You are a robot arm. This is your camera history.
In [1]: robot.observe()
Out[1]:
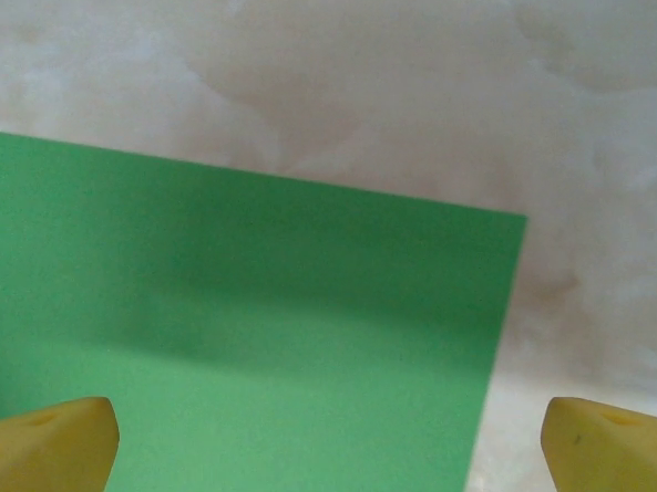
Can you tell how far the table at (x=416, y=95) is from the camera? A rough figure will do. About 10 cm from the camera.
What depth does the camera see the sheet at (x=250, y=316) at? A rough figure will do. About 11 cm from the camera.
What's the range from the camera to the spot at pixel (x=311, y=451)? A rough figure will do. About 11 cm.
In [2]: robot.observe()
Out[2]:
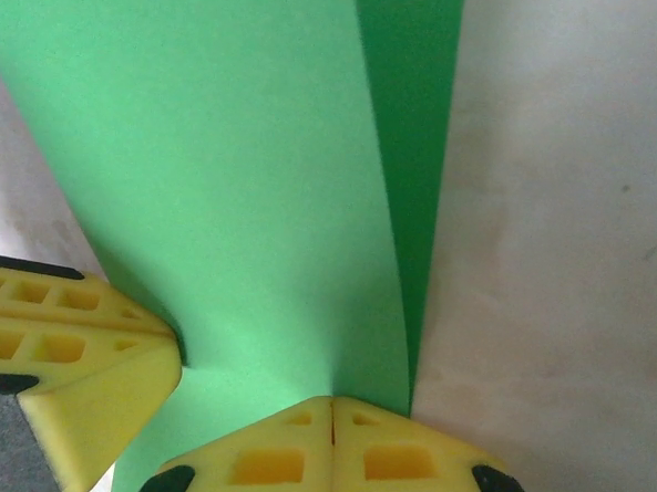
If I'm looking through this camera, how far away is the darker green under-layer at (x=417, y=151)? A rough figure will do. Maybe 6 cm.
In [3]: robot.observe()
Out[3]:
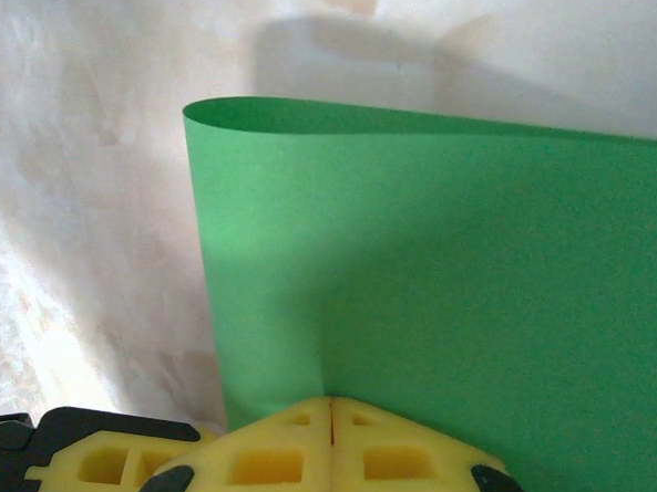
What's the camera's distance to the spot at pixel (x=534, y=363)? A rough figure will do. Estimated at 6 cm.
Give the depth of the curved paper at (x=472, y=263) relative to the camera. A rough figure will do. Somewhere near 6 cm.
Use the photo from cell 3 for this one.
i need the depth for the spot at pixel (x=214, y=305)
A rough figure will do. Close to 11 cm.
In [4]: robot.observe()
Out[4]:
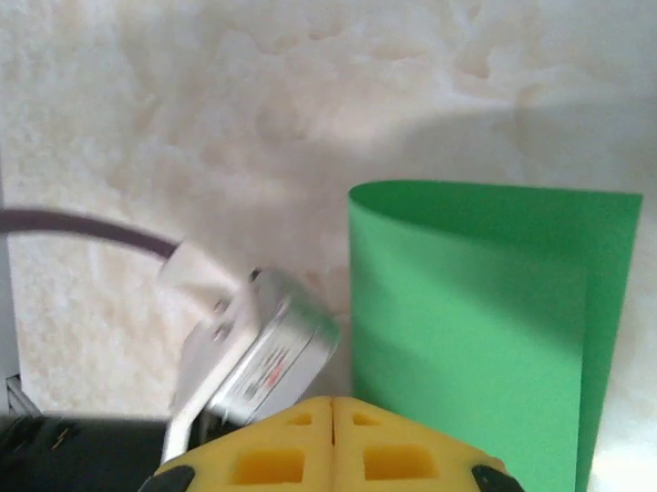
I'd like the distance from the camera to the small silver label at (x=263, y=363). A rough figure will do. 13 cm, roughly.
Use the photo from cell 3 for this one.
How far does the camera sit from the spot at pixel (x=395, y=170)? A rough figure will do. Maybe 6 cm.
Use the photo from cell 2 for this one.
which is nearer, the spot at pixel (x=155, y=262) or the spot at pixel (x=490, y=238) The spot at pixel (x=490, y=238) is nearer.
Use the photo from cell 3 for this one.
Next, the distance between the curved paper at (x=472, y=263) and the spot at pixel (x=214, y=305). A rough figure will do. Best guess: 7 cm.
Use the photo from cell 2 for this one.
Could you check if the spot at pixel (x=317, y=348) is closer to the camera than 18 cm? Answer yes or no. Yes.
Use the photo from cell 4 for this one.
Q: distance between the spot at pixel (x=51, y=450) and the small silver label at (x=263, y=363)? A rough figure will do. It's about 8 cm.
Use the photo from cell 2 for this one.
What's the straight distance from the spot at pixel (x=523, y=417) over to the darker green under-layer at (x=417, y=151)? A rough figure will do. Straight line: 5 cm.
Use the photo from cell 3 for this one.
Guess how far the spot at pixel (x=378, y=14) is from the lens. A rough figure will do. 7 cm, roughly.
